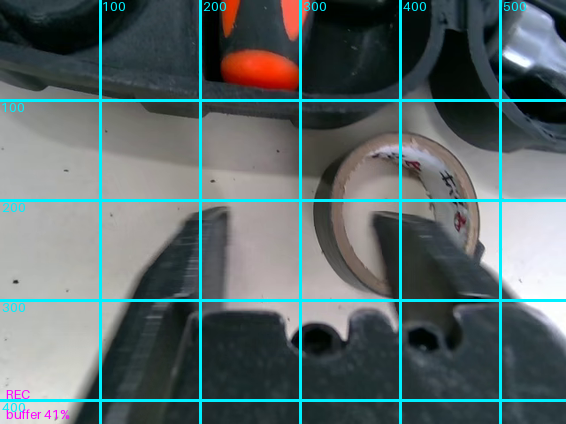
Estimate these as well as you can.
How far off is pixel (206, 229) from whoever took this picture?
Roughly 9.7 cm from the viewpoint.

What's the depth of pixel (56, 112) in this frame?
I'd say 10.5 cm.

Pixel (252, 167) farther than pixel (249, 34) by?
Estimated 2.4 cm.

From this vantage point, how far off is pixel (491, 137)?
Pixel (491, 137) sits about 12.2 cm away.

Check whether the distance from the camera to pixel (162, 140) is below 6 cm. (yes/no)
no

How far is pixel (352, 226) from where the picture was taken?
12.0 cm or so.

